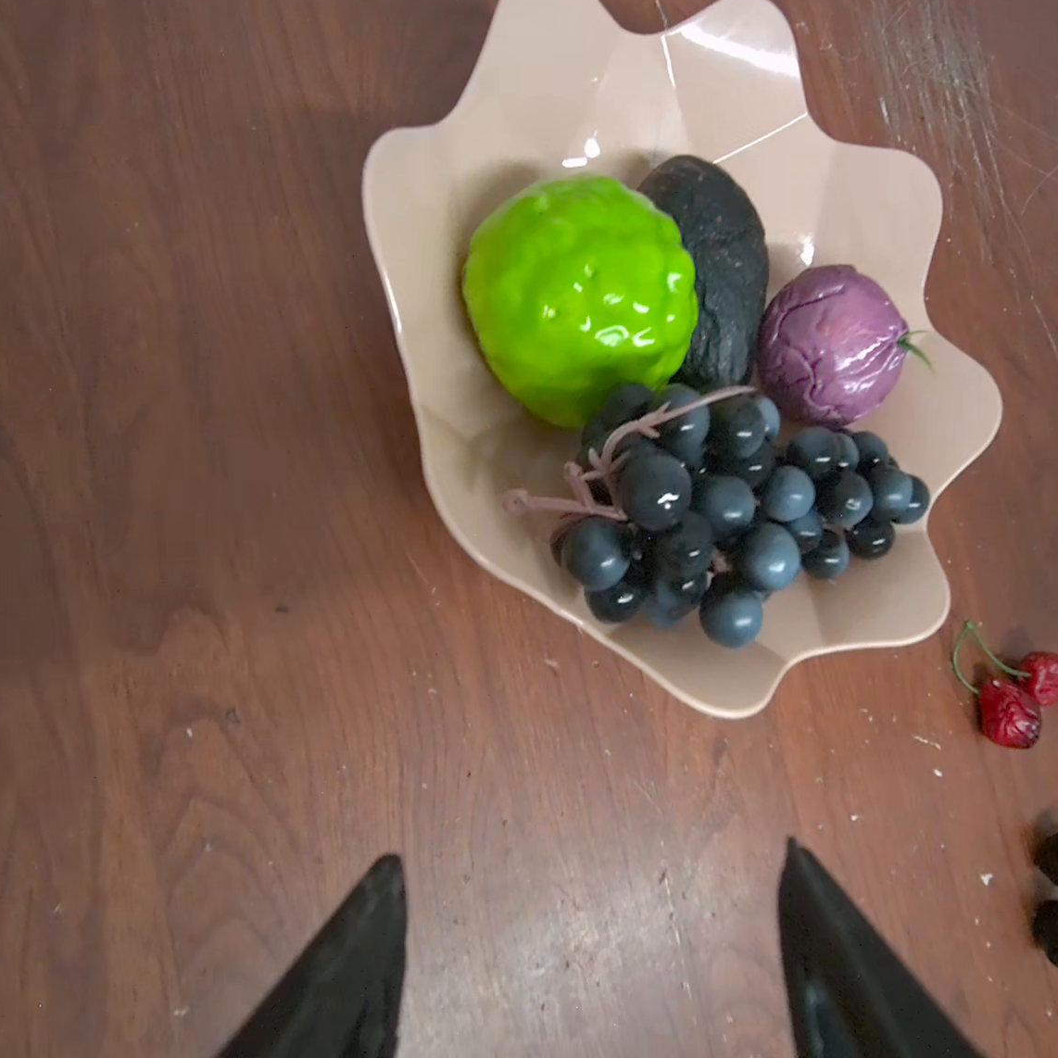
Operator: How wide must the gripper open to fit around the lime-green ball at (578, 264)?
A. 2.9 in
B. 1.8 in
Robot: A
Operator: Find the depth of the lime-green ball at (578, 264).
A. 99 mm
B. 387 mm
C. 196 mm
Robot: C
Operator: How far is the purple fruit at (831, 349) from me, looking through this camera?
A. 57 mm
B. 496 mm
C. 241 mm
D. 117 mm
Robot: C
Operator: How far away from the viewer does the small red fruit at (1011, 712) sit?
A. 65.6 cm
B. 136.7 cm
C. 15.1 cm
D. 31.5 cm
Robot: D
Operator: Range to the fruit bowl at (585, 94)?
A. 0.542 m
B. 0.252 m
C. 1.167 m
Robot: B
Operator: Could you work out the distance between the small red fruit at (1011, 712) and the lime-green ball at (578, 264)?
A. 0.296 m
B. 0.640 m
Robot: A
